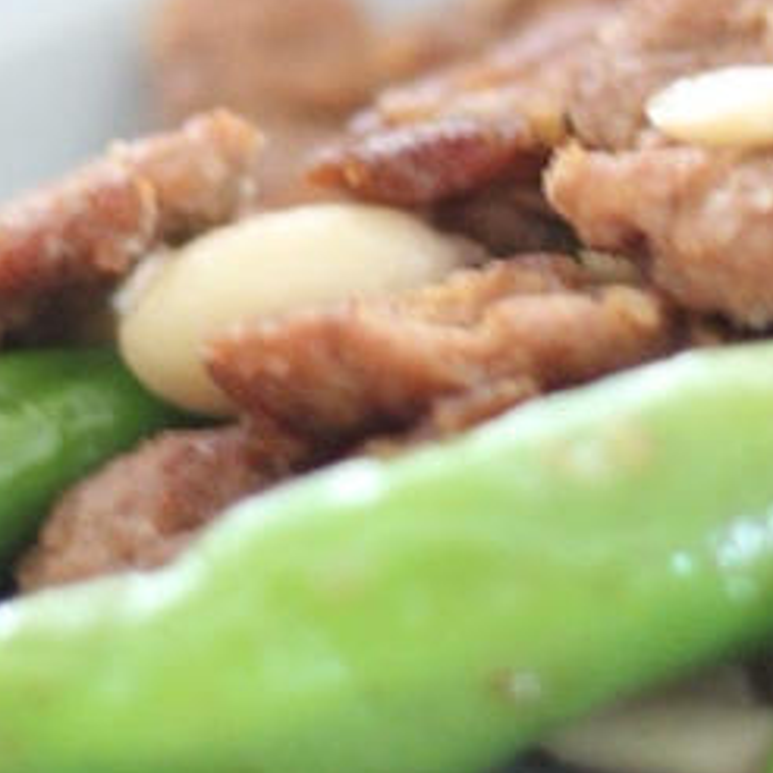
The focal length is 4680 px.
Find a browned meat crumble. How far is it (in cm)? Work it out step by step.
Position in the image: (438, 350)
Edges: (218, 381), (670, 312)
Span in the image = √((670 - 218)² + (381 - 312)²) = 457 px
True span ≈ 2.8 cm
Depth = focal length × true span / span in the image = 4680 × 2.8 / 457 = 28.7 cm
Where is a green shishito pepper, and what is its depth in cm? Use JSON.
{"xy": [472, 592], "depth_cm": 27.0}
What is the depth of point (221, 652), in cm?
27.0
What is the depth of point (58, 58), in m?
0.395
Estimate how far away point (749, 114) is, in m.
0.295
